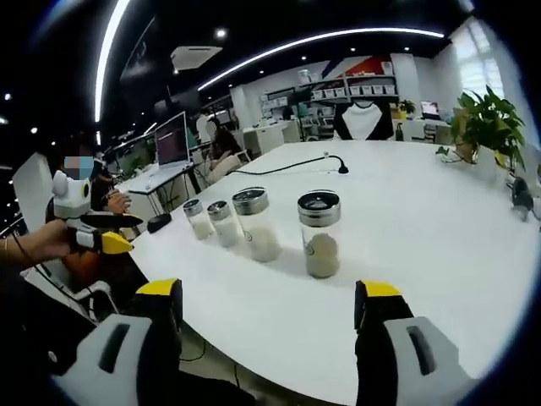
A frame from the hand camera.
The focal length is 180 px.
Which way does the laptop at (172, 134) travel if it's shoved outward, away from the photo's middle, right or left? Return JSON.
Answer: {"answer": "left"}
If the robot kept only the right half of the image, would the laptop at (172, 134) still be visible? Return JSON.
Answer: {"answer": "no"}
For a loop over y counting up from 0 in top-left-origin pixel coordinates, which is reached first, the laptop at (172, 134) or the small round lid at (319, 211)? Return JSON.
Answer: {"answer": "the laptop"}
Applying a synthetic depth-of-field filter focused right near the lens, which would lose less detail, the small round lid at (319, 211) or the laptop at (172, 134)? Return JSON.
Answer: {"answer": "the small round lid"}
